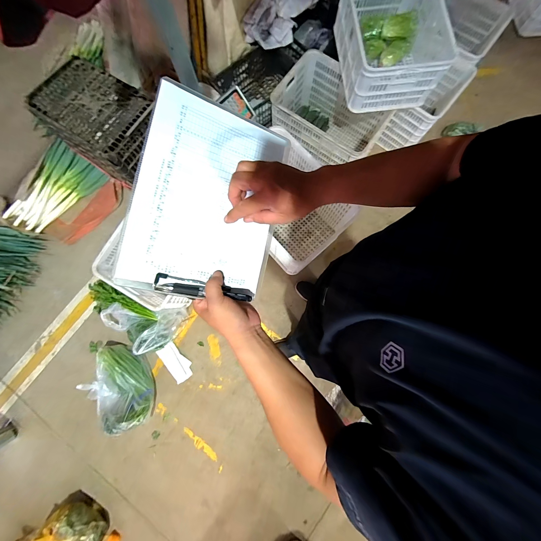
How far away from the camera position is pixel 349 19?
1047 mm

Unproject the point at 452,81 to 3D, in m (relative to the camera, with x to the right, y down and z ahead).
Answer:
(1.000, -1.036, 1.277)

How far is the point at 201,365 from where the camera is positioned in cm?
132.3

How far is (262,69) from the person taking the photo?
4.770 feet

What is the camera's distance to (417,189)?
1.205 ft

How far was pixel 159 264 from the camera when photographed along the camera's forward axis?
0.345 metres

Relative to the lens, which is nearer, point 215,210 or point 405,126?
point 215,210

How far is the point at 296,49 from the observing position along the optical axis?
1348 mm

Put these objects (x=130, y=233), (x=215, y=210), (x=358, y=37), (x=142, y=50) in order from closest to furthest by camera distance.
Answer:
1. (x=130, y=233)
2. (x=215, y=210)
3. (x=358, y=37)
4. (x=142, y=50)

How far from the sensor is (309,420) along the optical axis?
32.8 cm

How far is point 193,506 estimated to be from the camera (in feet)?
3.851

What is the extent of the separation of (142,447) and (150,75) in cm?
200.9

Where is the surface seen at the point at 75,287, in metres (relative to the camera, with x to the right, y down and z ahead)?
(-1.214, 0.108, 1.444)

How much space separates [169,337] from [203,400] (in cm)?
39.6

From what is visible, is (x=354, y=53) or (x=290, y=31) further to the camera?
(x=290, y=31)

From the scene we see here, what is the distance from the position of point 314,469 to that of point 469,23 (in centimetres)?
218.5

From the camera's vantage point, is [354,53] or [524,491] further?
[354,53]

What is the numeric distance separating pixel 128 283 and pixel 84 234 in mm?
1470

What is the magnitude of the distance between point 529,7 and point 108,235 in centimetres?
306.3

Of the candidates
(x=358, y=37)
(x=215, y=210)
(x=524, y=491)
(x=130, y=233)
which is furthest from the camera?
(x=358, y=37)

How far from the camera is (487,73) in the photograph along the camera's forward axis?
1571 mm

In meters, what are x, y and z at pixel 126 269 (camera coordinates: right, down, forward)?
(-0.202, -0.001, 0.325)

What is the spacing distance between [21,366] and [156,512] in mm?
1077
